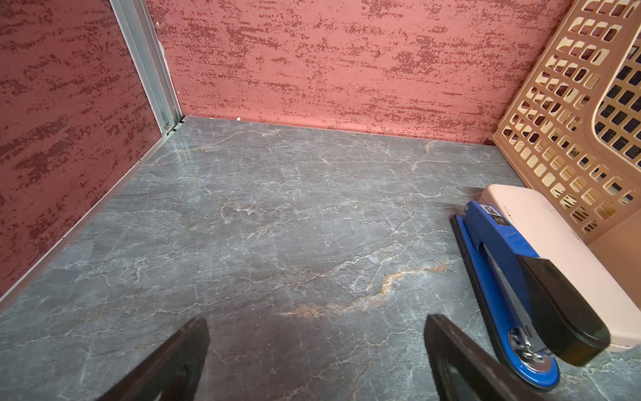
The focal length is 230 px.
Input: Find out if point (256, 131) is farther than 50 centimetres from the camera
Output: no
Input: Say the depth of point (141, 13). (in centimetres) Say it as you would aloud.
Output: thirty-two centimetres
Input: Is point (436, 102) less than 30 centimetres away from where the picture was taken?
Output: no
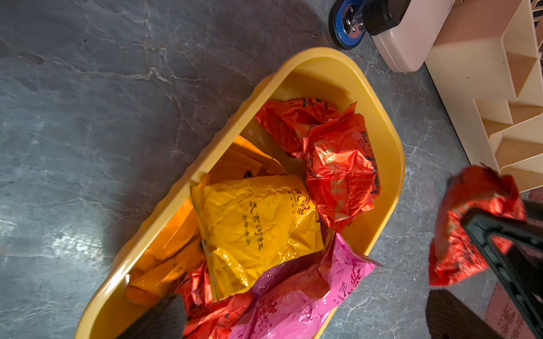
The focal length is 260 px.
Input: Find out if point (197, 305) is farther than 7.7 centimetres from the camera
Output: yes
Input: Say the depth of point (467, 226). (in centimetres) Say it as you would aloud.
Output: fourteen centimetres
Input: Is point (531, 133) less than 80 centimetres away from where the picture was taken?
Output: yes
